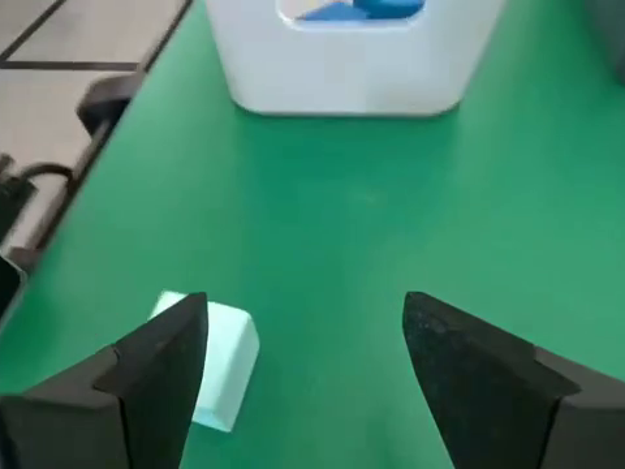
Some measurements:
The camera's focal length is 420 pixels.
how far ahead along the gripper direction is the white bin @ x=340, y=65 10.3 cm ahead.
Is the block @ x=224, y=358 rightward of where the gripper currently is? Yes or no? no
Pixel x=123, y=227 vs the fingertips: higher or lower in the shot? Pixel x=123, y=227 is higher in the shot.
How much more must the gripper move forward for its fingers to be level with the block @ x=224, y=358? 1.3 cm from the fingertips.
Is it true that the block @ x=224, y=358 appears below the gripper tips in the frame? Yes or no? Yes.
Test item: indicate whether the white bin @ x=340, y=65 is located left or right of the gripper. Should be right.
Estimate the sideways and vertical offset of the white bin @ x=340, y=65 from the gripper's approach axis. You'd move 2.3 cm to the right and 6.2 cm up.
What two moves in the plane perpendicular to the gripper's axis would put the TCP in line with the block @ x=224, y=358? In the gripper's own frame, pointing the fingers straight at the block @ x=224, y=358 calls for a shift of 2.3 cm to the left and 2.6 cm down.
